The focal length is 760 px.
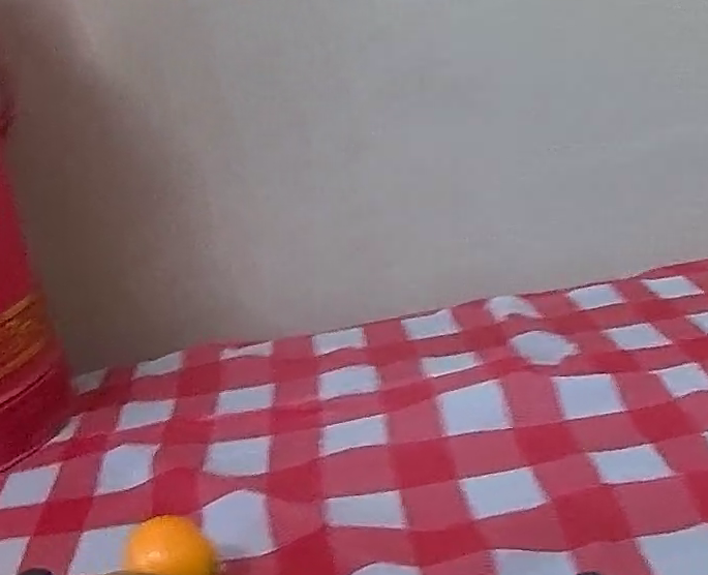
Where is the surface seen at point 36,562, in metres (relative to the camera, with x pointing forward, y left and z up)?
(0.300, 0.138, -0.117)

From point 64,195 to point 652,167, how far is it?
15.92 inches

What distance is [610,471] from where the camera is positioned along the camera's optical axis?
307 mm

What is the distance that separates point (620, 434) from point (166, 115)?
336mm

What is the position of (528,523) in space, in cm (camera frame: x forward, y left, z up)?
(28.2, -6.8, -8.9)

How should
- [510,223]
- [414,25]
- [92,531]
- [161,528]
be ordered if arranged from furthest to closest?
[510,223] > [414,25] > [92,531] > [161,528]

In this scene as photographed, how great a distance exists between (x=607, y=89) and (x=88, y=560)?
1.415 ft

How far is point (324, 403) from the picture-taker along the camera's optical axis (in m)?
0.40

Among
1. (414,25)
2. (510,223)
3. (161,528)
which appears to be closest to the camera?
(161,528)

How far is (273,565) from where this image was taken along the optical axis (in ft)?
0.91

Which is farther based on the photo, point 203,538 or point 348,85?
point 348,85

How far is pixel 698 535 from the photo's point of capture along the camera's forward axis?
0.26m

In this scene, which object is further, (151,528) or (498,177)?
(498,177)

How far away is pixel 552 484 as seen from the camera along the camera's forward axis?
0.30 meters

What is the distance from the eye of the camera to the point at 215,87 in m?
0.48

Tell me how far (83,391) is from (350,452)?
0.672 ft

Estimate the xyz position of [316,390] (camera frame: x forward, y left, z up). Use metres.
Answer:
(0.420, 0.020, -0.056)

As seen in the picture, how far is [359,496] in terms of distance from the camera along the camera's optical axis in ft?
1.04

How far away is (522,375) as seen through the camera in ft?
1.23

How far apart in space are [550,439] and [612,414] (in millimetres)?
36

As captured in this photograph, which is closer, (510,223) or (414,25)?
(414,25)

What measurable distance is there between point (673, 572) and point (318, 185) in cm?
33.7

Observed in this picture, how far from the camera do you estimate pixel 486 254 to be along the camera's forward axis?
0.52 metres
